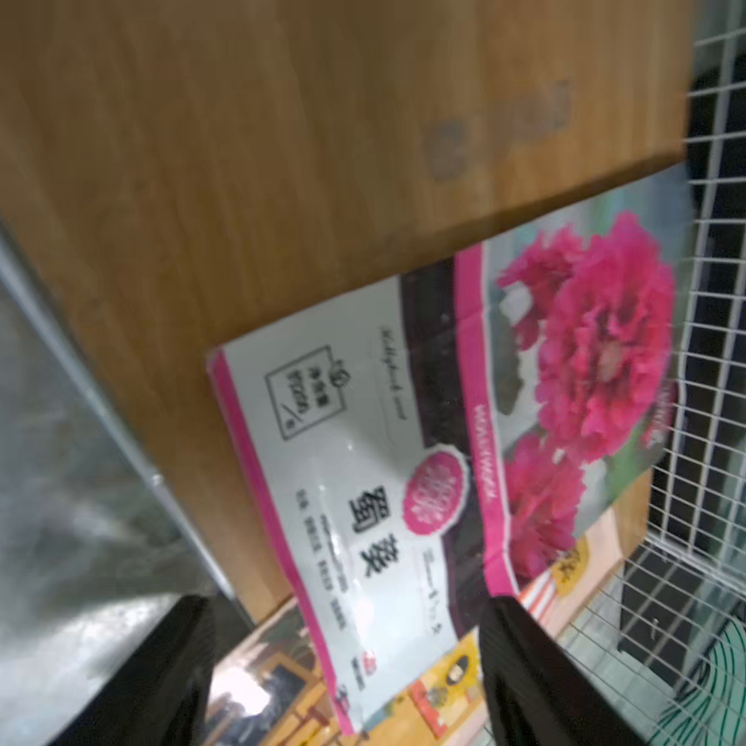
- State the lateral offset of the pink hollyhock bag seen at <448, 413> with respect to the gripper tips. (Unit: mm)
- Best guess: 29 millimetres to the right.
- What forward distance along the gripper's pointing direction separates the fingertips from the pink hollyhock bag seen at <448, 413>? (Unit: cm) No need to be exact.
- It's 4 centimetres.
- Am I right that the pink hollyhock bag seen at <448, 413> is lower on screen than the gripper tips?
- No.
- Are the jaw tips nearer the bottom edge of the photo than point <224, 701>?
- No.
